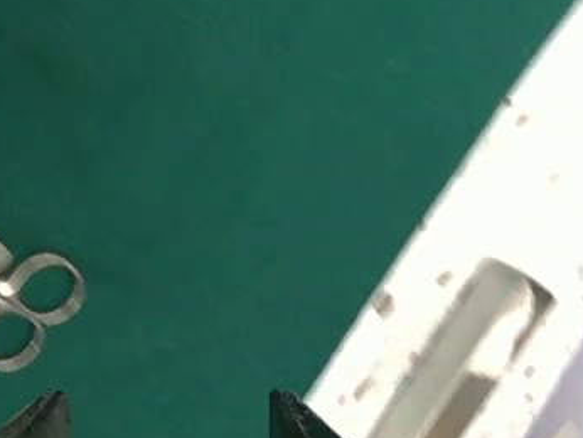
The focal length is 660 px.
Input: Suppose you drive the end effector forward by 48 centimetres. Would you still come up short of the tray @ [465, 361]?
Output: No.
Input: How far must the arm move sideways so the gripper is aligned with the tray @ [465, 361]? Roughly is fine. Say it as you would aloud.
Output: Nineteen centimetres right.
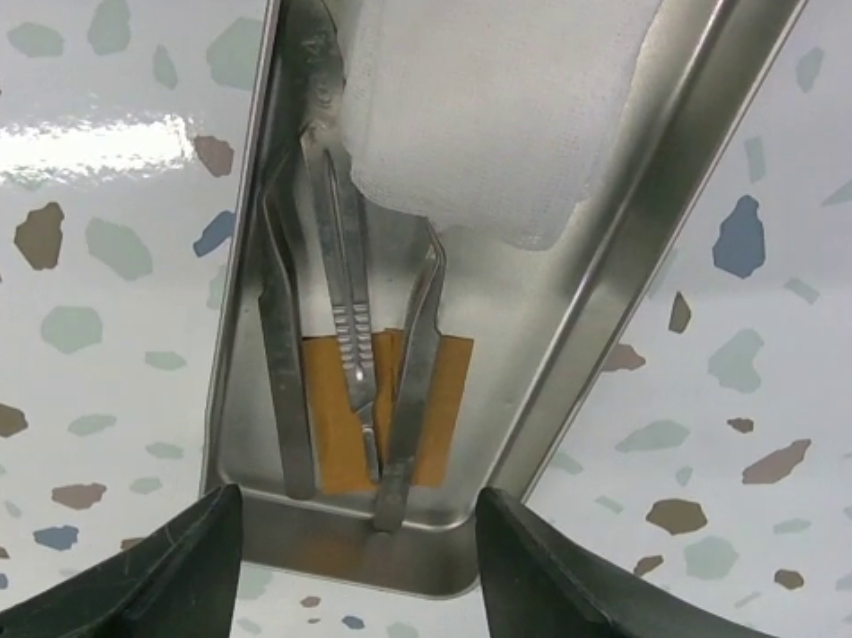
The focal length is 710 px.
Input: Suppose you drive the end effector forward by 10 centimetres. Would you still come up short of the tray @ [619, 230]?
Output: No.
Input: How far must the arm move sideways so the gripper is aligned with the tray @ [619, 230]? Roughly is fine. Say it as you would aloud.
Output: Six centimetres right.
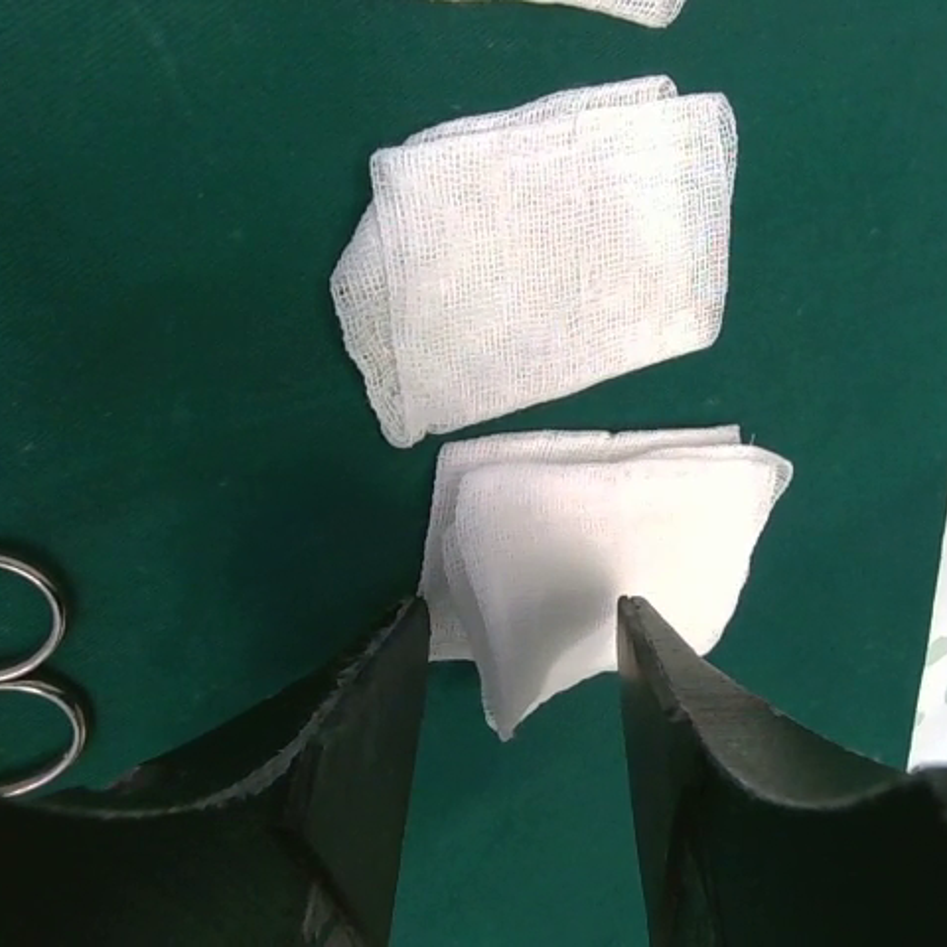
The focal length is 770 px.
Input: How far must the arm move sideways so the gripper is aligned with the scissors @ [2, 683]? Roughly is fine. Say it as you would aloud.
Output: Eight centimetres left.
